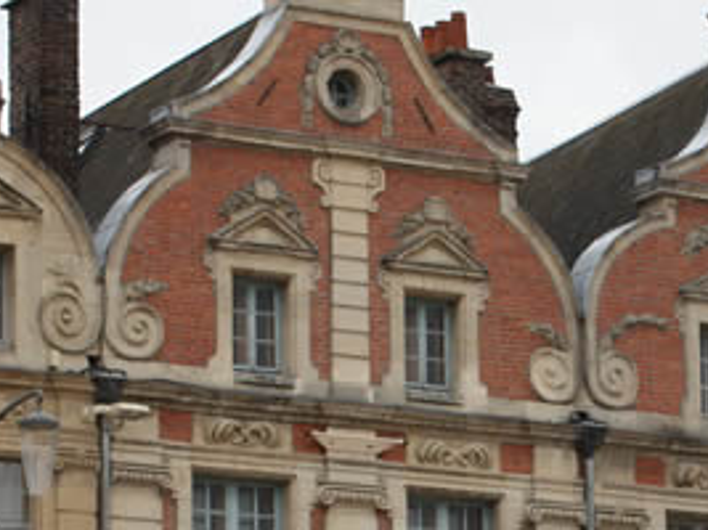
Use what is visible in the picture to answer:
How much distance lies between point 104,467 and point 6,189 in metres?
2.57

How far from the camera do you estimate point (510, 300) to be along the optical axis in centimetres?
5395

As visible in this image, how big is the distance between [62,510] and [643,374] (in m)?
6.25

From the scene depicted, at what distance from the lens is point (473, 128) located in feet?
178

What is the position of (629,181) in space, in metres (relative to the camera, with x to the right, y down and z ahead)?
(2.64, -0.80, 56.38)

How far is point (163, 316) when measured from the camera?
5186 centimetres

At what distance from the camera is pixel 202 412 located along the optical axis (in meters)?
51.8

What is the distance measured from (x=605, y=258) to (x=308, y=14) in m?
3.71

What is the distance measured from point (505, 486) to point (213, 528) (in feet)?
9.79

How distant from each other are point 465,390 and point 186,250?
9.91ft

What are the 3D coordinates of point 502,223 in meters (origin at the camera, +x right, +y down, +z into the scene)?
(1.36, -0.38, 54.14)

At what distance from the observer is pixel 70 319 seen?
51.4m

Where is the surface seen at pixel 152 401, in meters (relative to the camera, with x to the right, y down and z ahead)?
(-1.75, 1.19, 51.49)

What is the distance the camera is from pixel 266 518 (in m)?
52.4

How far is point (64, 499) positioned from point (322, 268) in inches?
135

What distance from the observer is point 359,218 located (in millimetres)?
53213

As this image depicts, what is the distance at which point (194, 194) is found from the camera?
172ft

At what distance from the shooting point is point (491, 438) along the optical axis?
53394 millimetres
